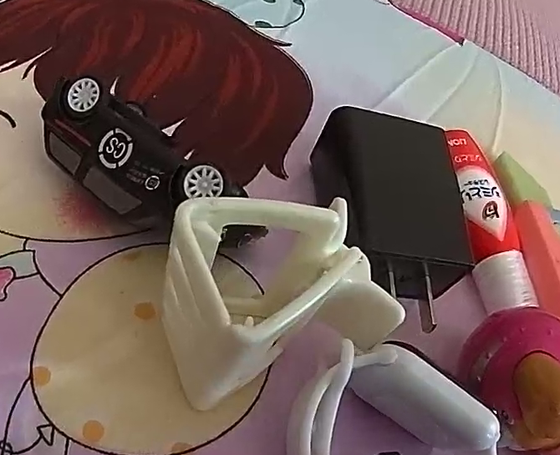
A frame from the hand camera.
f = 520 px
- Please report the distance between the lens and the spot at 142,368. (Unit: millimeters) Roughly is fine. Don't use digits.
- One hundred twenty-three millimetres.
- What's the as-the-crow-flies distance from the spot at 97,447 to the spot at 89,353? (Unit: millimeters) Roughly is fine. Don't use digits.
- Twenty-five millimetres.
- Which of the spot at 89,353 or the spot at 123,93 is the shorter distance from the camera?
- The spot at 89,353.
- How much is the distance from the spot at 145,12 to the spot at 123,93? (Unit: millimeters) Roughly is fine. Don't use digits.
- Fifty-eight millimetres.
